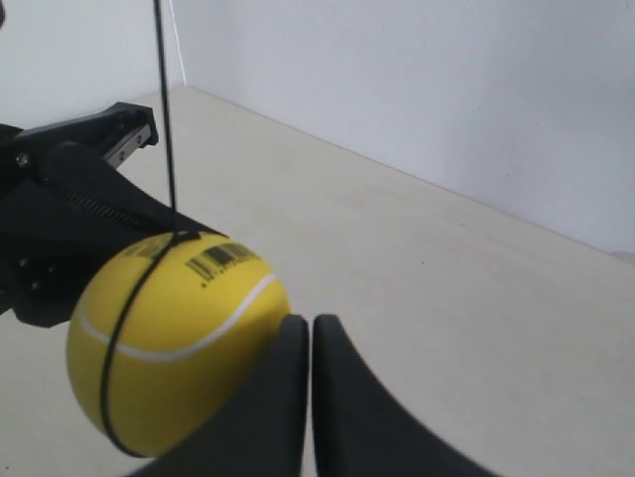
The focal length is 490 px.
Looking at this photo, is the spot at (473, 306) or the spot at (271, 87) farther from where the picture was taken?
spot at (271, 87)
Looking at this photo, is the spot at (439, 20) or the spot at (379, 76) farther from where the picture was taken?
spot at (379, 76)
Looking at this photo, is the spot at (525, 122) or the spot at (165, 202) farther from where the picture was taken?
spot at (165, 202)
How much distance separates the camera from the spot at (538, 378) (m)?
0.370
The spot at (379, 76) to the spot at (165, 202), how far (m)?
0.305
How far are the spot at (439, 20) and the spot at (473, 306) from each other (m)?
0.291
